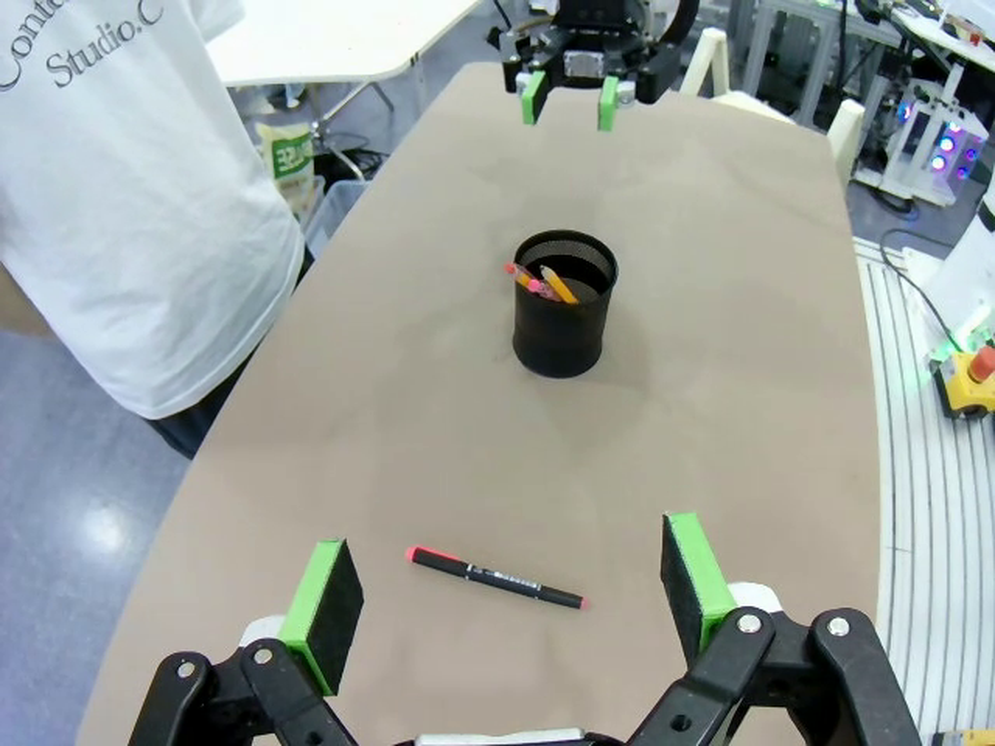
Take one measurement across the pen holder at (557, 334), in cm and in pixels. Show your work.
Actual span ≈ 12.6 cm
Edge pixels: (563, 377), (566, 231)
Span in the image = √((566 - 563)² + (377 - 231)²) = 146 px
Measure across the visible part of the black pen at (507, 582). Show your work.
Actual span ≈ 13.8 cm
Edge pixels: (408, 552), (587, 606)
Span in the image = √((587 - 408)² + (606 - 552)²) = 187 px
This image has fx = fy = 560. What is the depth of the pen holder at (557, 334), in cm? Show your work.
Depth = focal length × actual span / span in the image = 560 × 12.6 / 146 = 48.3 cm
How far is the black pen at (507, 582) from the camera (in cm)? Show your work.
Depth = focal length × actual span / span in the image = 560 × 13.8 / 187 = 41.3 cm
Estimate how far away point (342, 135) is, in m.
2.42
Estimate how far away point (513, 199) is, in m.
0.63
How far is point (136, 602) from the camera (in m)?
0.39
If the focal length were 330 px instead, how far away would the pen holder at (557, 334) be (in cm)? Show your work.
Depth = focal length × actual span / span in the image = 330 × 12.6 / 146 = 28.5 cm
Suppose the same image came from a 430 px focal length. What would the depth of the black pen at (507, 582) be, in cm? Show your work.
Depth = focal length × actual span / span in the image = 430 × 13.8 / 187 = 31.7 cm
